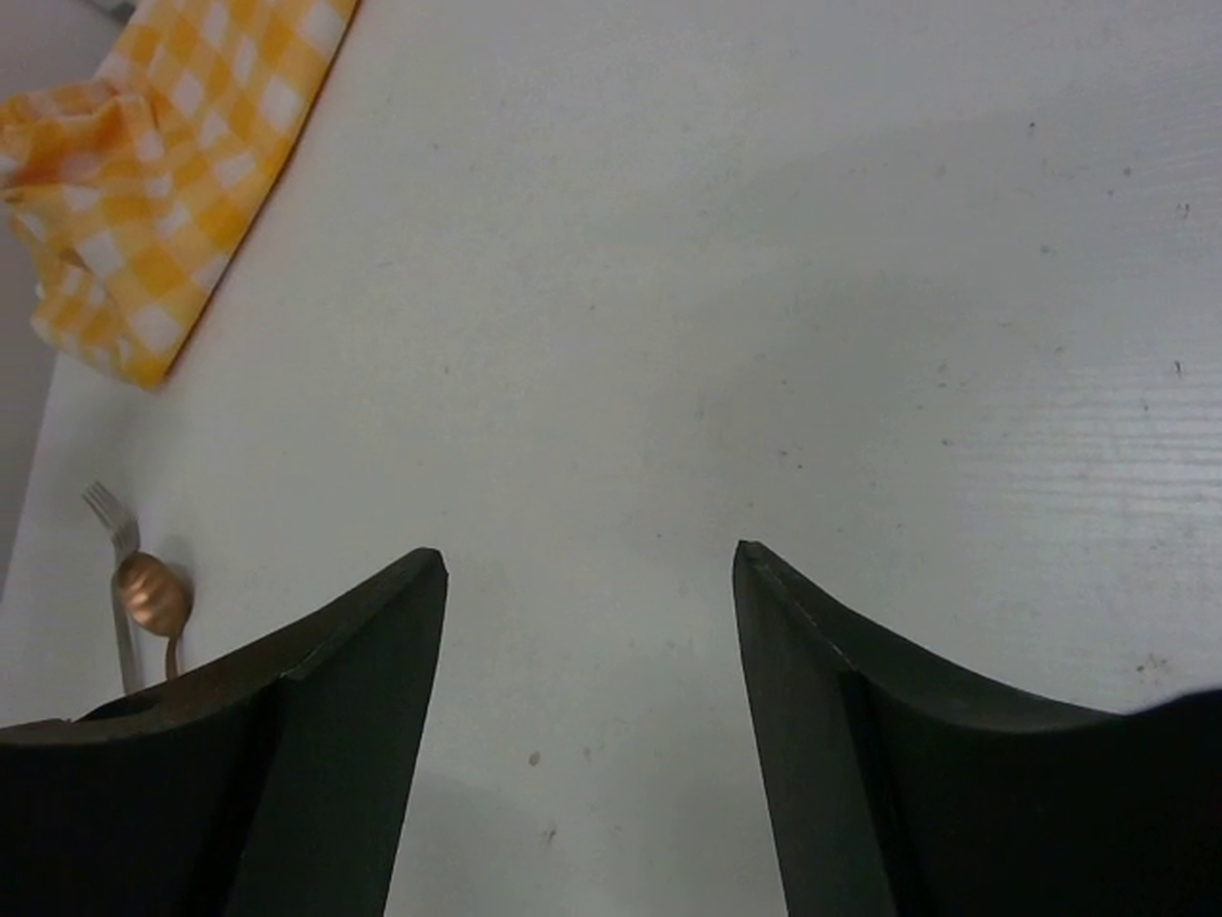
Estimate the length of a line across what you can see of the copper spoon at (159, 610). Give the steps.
Real size ~ 3.5 cm
Edge pixels: (138, 624), (190, 592)
Size in pixels = sqrt((190 - 138)**2 + (624 - 592)**2) = 61 px
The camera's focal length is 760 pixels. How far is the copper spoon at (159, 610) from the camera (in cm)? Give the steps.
Depth = focal length * real size / size in pixels = 760 * 3.5 / 61 = 43.6 cm
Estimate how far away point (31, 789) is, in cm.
4.7
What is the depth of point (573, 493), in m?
0.29
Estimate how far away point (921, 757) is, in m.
0.06
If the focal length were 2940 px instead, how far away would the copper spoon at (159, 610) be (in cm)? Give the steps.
Depth = focal length * real size / size in pixels = 2940 * 3.5 / 61 = 168.7 cm
